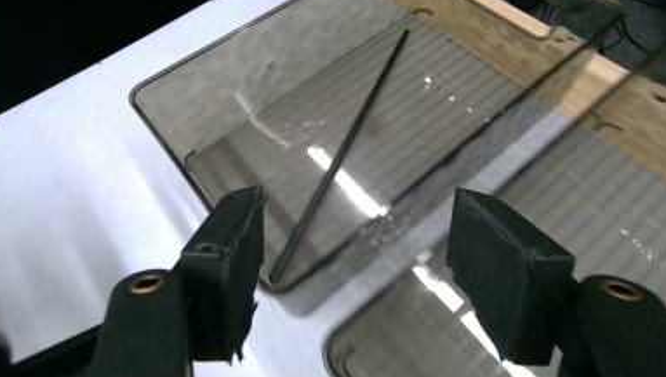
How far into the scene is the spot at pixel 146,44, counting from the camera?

About 14 inches.

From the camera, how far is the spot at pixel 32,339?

About 9 inches.

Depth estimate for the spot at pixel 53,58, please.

About 14 inches.

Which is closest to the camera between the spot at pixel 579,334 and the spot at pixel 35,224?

The spot at pixel 579,334.

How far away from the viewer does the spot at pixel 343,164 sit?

About 11 inches.

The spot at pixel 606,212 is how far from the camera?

About 10 inches.

